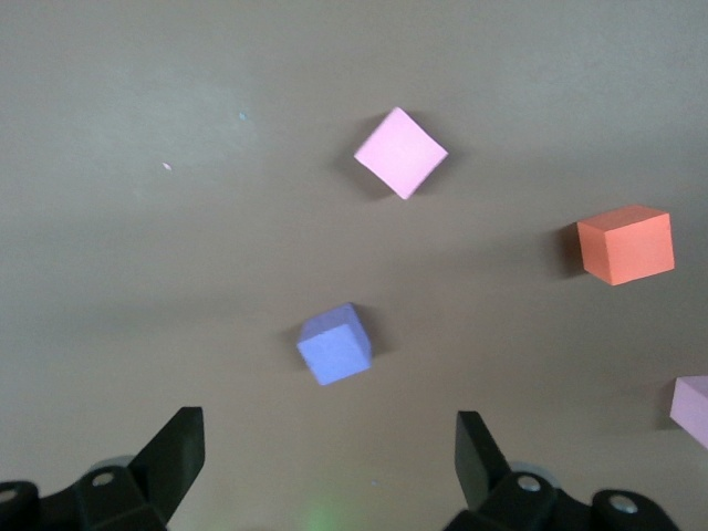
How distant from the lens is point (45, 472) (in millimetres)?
588

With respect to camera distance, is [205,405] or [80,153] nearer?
[80,153]

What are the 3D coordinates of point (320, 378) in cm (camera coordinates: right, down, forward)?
(-4.1, 11.9, 46.8)

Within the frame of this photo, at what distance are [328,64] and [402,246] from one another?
0.205 metres

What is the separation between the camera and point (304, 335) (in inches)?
18.62

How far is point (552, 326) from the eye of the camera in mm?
512

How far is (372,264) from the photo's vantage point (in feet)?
1.615

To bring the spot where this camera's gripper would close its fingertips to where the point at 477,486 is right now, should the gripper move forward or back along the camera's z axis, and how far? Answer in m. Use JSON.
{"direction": "back", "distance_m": 0.041}

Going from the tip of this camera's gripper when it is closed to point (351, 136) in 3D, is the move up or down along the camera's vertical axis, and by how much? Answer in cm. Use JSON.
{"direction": "up", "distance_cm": 20.3}

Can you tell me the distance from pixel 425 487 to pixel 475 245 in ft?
1.127

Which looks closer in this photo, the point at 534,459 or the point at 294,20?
the point at 294,20

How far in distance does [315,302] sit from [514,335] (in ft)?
0.797

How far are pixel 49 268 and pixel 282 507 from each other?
17.12 inches

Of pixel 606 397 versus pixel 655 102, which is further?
pixel 606 397

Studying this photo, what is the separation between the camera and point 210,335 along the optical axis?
0.522 metres

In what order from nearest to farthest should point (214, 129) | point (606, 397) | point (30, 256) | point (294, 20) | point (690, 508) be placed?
point (294, 20) < point (214, 129) < point (30, 256) < point (606, 397) < point (690, 508)

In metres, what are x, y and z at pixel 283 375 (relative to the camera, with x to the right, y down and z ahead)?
(-0.092, 0.132, 0.537)

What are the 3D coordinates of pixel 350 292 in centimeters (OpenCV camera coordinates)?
(-0.9, 2.6, 50.3)

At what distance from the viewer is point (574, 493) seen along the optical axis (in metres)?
0.583

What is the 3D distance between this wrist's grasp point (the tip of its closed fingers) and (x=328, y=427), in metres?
0.420

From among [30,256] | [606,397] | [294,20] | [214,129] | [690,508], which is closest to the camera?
[294,20]

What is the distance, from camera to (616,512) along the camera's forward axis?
9.3cm

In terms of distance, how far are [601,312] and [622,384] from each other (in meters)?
0.106

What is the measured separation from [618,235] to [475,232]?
0.140m

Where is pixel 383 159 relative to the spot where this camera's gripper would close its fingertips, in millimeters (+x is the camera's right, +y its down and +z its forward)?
(34, -165, 234)

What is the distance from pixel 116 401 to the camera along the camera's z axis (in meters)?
0.552

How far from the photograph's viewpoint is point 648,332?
0.513 meters
